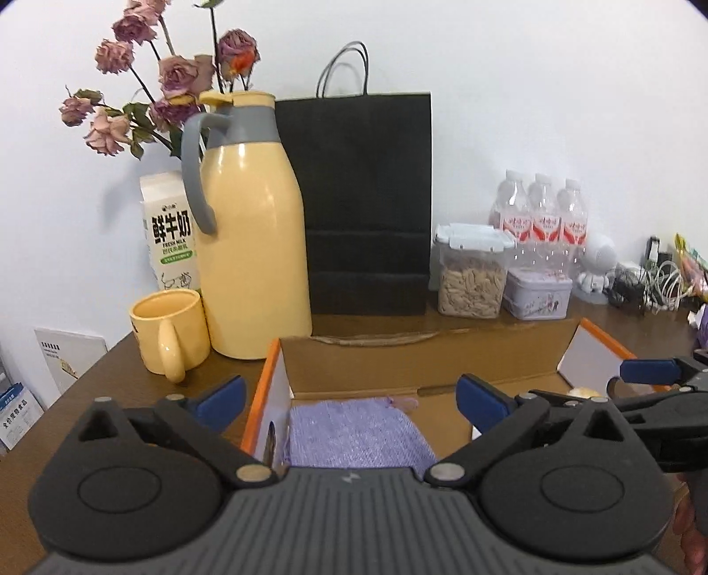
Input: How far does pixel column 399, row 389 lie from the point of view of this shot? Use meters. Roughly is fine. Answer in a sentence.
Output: The camera depth at pixel column 399, row 389 is 0.32m.
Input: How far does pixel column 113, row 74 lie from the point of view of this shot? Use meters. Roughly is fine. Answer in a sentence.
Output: The camera depth at pixel column 113, row 74 is 0.47m.
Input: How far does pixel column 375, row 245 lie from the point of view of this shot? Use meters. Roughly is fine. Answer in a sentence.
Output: The camera depth at pixel column 375, row 245 is 0.47m.
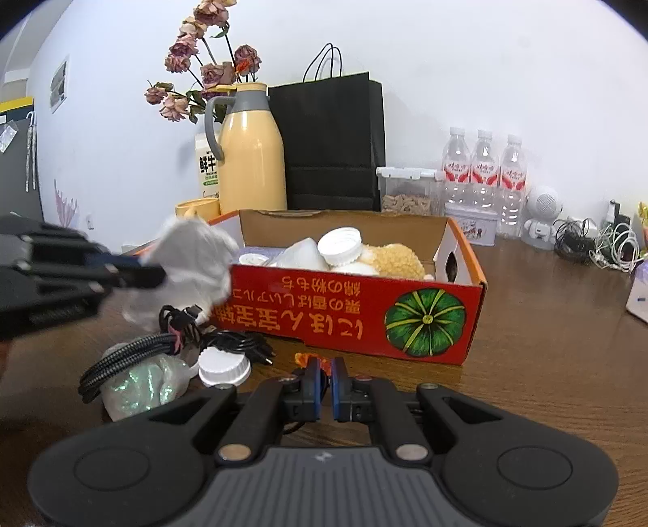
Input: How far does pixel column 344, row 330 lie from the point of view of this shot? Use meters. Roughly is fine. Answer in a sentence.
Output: The camera depth at pixel column 344, row 330 is 0.23m.
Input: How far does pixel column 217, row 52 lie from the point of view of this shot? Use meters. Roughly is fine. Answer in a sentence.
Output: The camera depth at pixel column 217, row 52 is 0.66m.
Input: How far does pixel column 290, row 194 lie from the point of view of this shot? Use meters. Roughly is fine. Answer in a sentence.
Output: The camera depth at pixel column 290, row 194 is 0.66m.
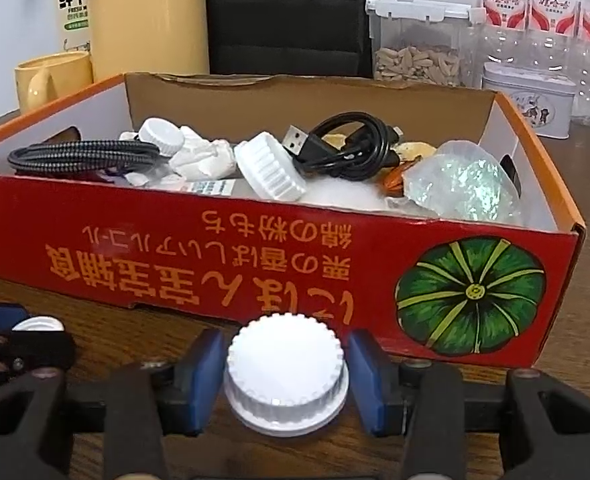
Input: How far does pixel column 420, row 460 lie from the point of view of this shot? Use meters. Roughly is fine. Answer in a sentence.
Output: The camera depth at pixel column 420, row 460 is 0.06m.
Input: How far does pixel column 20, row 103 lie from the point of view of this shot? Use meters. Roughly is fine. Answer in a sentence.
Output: The camera depth at pixel column 20, row 103 is 0.51m.
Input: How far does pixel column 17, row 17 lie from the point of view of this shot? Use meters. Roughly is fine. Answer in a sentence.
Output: The camera depth at pixel column 17, row 17 is 0.84m.
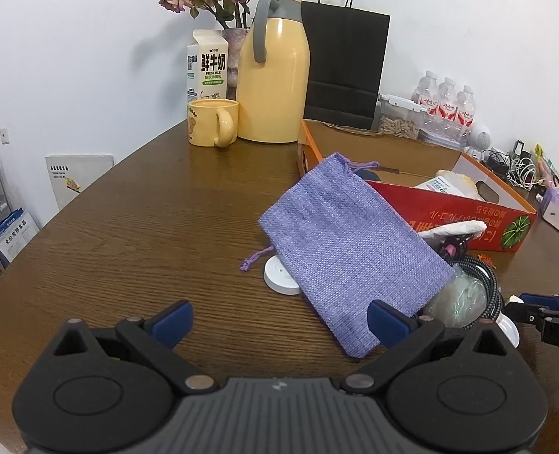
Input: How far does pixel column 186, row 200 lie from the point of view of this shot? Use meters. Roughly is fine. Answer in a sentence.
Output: The camera depth at pixel column 186, row 200 is 0.32m.
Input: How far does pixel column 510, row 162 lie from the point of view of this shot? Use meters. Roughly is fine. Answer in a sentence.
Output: The camera depth at pixel column 510, row 162 is 0.60m.
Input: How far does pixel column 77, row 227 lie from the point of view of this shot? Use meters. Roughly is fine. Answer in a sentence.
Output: The camera depth at pixel column 77, row 227 is 0.25m.
